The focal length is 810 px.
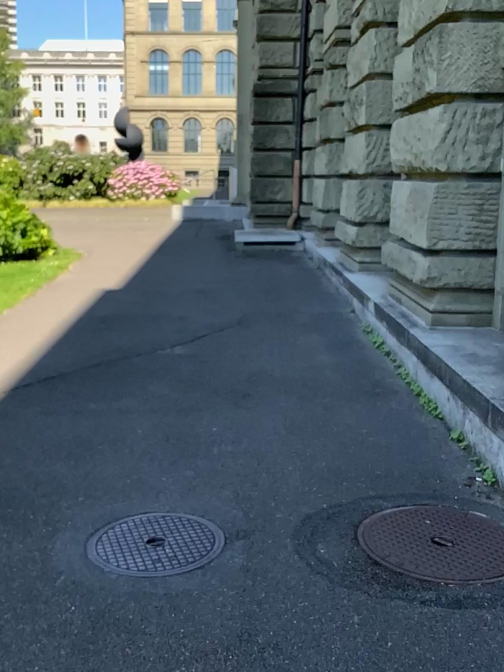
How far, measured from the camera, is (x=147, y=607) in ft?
8.96

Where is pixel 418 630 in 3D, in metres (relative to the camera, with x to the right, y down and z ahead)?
(0.52, 0.92, 2.61)

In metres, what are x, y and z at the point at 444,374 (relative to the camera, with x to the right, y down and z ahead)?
(1.06, 0.21, 4.54)

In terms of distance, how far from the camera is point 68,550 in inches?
122

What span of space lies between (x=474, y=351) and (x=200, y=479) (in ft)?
5.89

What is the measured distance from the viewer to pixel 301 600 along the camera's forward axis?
9.09ft

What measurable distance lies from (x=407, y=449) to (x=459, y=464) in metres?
0.29

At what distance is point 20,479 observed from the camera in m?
3.75

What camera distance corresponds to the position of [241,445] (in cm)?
419

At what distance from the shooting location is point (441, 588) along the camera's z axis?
9.38 feet

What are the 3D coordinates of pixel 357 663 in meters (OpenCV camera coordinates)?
(0.31, 0.96, 2.44)

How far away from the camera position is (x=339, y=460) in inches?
158

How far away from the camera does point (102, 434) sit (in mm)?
4336

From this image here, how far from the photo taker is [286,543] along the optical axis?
3173mm
